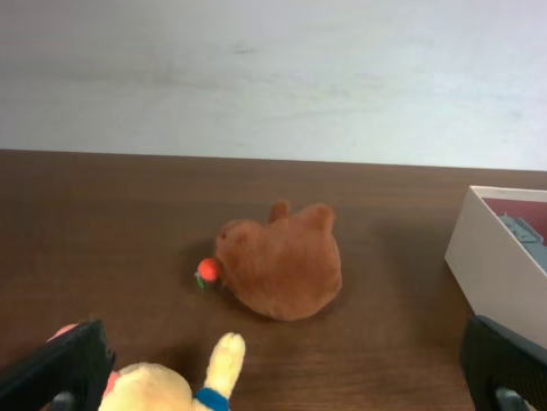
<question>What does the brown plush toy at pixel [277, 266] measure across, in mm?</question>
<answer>approx. 110 mm</answer>
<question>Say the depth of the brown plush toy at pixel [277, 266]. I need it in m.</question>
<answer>approx. 0.298 m</answer>
